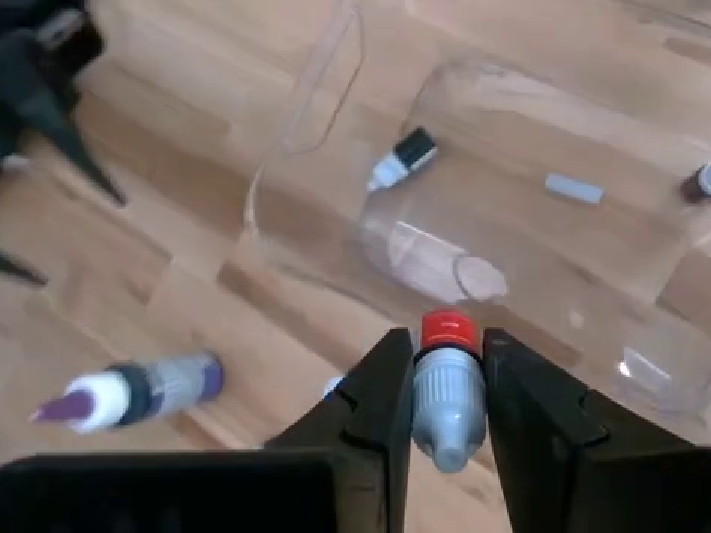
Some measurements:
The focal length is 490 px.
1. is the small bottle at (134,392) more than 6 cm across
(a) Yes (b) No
(b)
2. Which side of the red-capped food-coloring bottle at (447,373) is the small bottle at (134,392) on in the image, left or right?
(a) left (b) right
(a)
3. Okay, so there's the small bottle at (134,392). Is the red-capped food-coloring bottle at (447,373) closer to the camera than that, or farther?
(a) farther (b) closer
(b)
